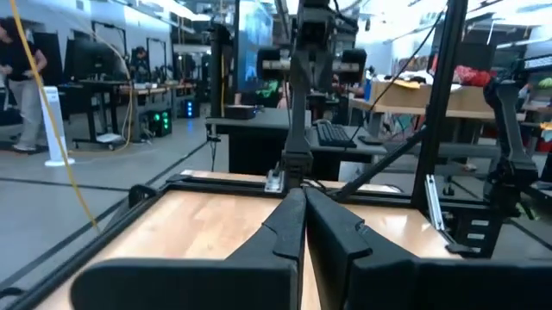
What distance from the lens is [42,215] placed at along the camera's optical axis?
7.874 ft

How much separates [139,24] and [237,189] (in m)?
5.704

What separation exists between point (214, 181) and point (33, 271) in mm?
1740

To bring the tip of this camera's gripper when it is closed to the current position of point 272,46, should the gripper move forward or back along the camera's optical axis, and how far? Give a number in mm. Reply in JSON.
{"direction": "forward", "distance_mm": 380}

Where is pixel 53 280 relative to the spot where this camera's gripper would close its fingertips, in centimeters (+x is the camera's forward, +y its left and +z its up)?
(33.6, 37.2, -17.7)

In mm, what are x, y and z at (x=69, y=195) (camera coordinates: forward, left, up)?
(2801, 2118, -377)

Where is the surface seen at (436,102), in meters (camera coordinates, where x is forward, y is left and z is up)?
(0.705, -0.402, 0.144)

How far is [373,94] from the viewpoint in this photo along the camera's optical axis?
89.85 inches

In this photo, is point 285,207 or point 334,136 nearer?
point 285,207

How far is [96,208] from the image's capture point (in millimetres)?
2561

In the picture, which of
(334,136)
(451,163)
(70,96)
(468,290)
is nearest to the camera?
(468,290)

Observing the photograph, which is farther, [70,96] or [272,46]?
[70,96]

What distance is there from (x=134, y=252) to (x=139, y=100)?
17.490 feet

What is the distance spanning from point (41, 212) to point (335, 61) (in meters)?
3.013

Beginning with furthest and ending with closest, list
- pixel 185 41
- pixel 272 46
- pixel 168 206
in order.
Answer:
pixel 185 41, pixel 168 206, pixel 272 46

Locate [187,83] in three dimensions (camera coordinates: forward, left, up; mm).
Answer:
(5758, 1877, 1547)

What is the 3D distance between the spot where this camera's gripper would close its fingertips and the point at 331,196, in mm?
730

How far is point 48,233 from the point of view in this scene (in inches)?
84.59

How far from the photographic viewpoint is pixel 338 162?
46.57 inches

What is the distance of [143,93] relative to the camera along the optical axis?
16.105ft

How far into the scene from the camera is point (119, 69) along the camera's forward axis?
459.7 cm

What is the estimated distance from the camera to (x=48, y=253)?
75.50 inches

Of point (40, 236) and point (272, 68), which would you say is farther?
point (40, 236)

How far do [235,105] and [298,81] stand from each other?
0.875m

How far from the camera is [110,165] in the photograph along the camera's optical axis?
3673mm

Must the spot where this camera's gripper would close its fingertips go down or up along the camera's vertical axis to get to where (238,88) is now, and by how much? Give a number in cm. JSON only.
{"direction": "up", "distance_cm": 30.5}

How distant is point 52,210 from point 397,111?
3.087m
